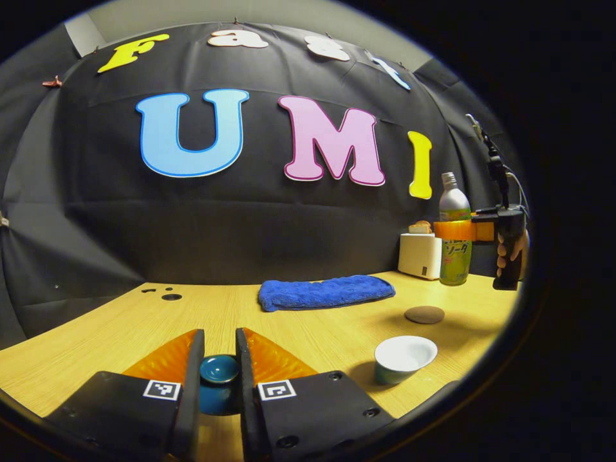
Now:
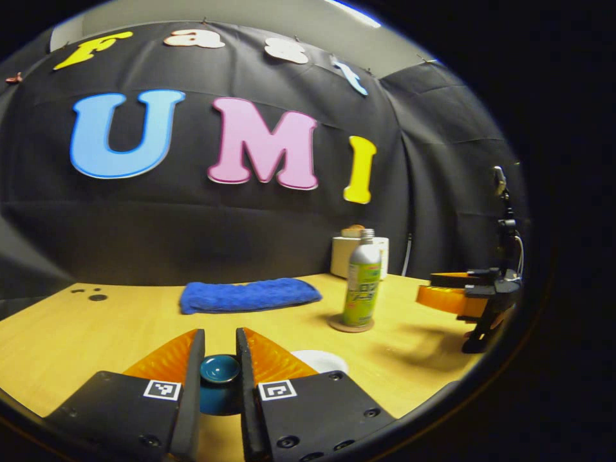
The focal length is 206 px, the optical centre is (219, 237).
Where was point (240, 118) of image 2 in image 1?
[306, 115]
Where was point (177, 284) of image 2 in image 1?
[252, 282]
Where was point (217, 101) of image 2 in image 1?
[282, 100]
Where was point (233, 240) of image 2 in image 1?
[310, 238]
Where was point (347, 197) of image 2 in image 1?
[412, 192]
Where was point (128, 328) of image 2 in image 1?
[212, 326]
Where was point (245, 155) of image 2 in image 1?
[317, 152]
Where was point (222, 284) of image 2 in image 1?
[298, 282]
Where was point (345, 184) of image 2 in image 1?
[410, 180]
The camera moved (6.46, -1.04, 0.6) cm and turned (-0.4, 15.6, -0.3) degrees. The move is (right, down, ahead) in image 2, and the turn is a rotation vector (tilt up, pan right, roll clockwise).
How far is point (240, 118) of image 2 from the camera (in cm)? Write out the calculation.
In image 1: (306, 115)
Lens distortion: too large to triangulate
Depth by eye ≈ 53.4 cm
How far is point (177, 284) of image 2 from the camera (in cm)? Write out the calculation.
In image 1: (252, 282)
Lens distortion: too large to triangulate
Depth by eye ≈ 61.7 cm
